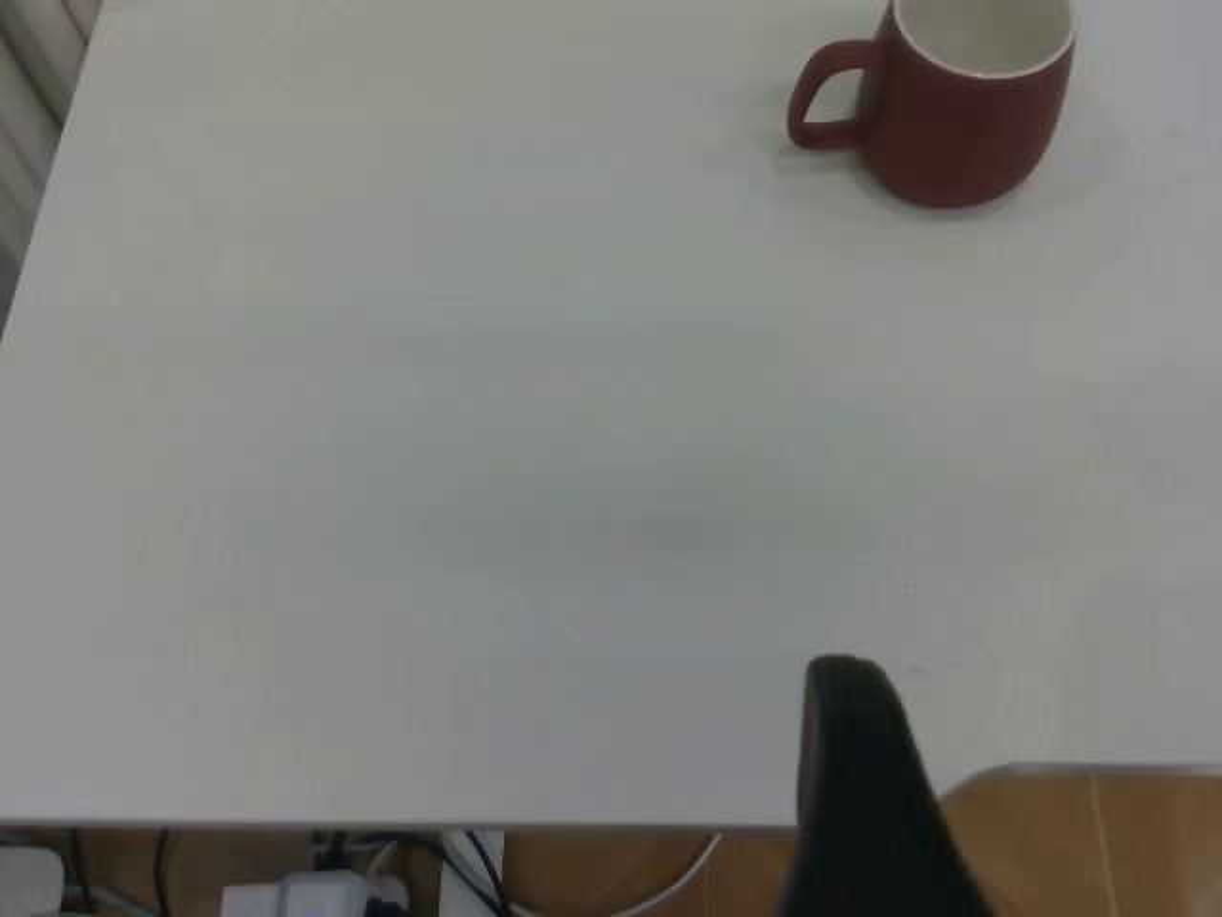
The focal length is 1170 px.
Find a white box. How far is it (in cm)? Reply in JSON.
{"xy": [316, 887], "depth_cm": 160.8}
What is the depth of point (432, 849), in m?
1.682
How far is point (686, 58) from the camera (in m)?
0.624
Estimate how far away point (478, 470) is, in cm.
52.5
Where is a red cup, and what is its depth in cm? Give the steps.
Position in the image: (957, 94)
Edge pixels: (789, 105), (1062, 105)
Size in pixels = 1062 - 789 = 273 px
Real size ~ 12.1 cm
Depth = focal length * real size / size in pixels = 1170 * 12.1 / 273 = 51.9 cm
